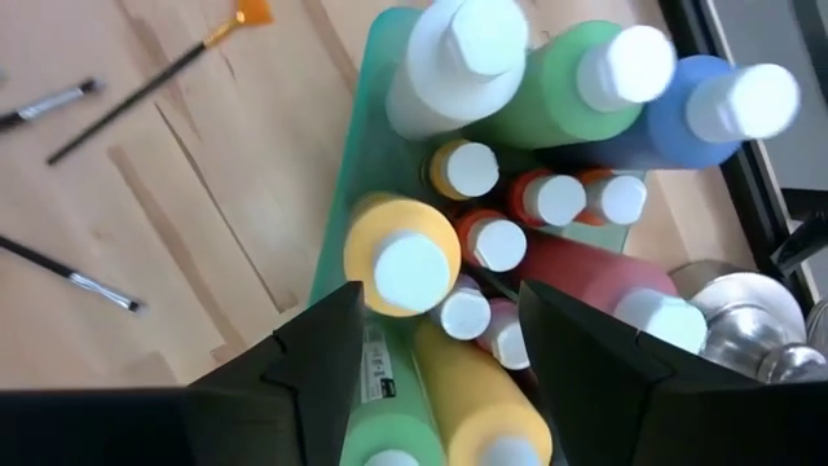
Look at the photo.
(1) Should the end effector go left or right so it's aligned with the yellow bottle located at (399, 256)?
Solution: left
